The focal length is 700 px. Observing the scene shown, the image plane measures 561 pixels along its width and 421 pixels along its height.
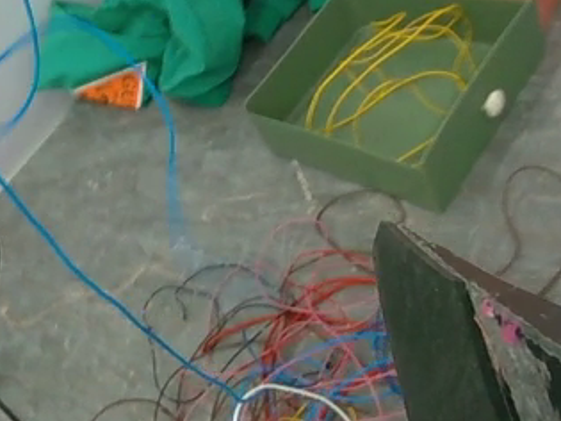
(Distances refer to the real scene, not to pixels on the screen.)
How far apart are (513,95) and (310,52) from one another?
7.67 inches

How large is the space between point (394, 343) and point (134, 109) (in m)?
0.709

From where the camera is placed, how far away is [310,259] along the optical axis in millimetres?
591

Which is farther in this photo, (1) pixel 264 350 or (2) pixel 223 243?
(2) pixel 223 243

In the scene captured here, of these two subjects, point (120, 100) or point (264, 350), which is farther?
point (120, 100)

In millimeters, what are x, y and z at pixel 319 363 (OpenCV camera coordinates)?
(27, 111, 533)

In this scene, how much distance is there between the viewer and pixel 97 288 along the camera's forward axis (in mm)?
663

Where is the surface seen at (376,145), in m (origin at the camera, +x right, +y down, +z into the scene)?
(0.084, -0.059, 0.634)

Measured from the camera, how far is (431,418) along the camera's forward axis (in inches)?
4.88

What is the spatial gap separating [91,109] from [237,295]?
374 mm

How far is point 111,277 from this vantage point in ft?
2.181

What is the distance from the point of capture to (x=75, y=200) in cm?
75.3

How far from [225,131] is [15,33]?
342mm

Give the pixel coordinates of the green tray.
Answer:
[376,152]

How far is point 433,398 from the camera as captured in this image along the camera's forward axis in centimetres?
12.2

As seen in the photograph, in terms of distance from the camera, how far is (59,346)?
638 mm

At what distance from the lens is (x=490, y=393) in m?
0.100
